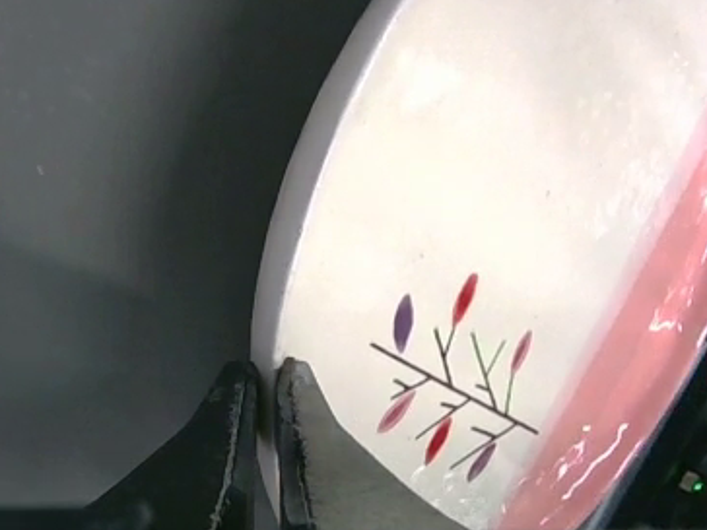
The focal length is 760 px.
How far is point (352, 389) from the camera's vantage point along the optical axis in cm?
17.3

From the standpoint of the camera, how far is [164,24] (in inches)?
5.95

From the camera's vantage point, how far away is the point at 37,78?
0.139 meters

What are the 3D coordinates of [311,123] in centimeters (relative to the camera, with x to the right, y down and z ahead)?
(-0.8, -2.6, 14.2)

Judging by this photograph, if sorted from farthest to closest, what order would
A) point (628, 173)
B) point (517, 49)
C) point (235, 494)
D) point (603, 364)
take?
1. point (603, 364)
2. point (628, 173)
3. point (517, 49)
4. point (235, 494)

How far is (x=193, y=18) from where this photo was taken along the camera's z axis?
6.08 inches

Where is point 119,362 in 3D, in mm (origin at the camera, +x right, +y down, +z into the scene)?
(-52, 22, 165)

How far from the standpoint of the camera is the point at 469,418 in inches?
8.36

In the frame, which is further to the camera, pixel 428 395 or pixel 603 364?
pixel 603 364

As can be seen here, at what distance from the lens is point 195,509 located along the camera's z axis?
3.02 inches

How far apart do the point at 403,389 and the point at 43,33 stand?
0.372ft

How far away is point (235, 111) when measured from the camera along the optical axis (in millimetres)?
166

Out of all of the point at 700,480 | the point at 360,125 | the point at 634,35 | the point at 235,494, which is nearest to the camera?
the point at 235,494

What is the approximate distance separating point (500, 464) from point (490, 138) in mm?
101

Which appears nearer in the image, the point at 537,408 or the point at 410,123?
the point at 410,123

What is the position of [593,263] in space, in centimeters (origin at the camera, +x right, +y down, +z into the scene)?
(6.9, 0.0, 22.9)

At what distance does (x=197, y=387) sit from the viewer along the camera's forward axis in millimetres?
179

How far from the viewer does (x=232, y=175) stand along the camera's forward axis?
0.169m

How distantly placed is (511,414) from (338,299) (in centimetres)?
8.9

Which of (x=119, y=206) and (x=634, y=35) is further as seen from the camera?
(x=634, y=35)

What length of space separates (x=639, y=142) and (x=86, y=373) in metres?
0.162

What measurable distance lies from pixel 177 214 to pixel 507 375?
0.107 m

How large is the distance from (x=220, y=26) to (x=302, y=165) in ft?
0.136
